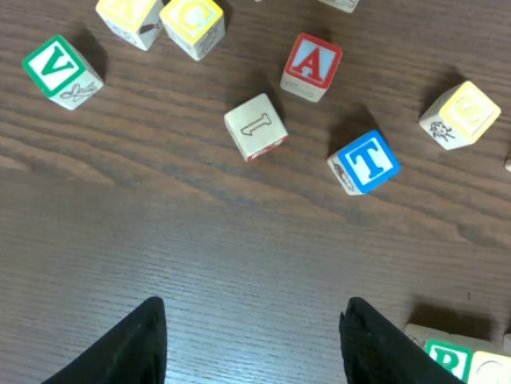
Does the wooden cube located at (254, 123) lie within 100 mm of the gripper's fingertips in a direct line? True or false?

False

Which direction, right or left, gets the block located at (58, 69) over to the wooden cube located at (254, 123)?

right

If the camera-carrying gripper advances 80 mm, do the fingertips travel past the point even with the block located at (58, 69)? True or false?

False

